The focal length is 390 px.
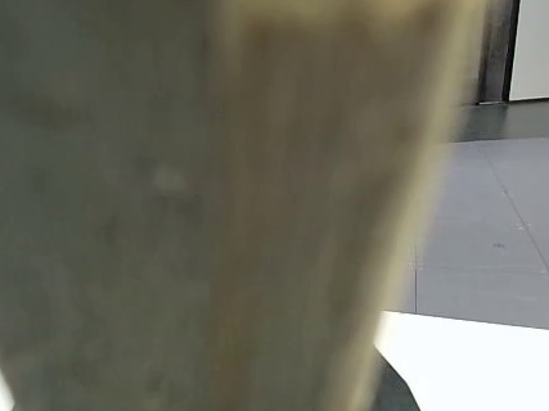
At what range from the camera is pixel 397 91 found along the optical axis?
0.046 meters

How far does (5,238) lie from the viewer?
4.2 cm

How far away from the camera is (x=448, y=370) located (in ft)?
1.015

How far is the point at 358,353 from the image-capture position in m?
0.052

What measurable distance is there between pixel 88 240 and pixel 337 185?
0.030 metres

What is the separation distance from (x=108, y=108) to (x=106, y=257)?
17mm

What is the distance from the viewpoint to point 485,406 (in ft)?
0.912

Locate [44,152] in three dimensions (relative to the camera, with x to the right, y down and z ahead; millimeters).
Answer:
(-25, -6, 40)

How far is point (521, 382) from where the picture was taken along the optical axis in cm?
29.6

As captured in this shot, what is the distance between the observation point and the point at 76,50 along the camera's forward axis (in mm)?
39

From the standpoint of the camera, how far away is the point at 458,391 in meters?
0.292

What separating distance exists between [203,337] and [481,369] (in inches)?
12.86

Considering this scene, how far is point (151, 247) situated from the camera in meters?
0.044

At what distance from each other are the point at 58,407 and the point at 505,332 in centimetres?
37.9

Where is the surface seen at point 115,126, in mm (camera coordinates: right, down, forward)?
(-17, -8, 41)

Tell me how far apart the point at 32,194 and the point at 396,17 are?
0.143ft

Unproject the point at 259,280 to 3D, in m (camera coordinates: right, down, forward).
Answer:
(-0.002, 0.009, 0.047)

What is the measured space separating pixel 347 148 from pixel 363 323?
0.073ft
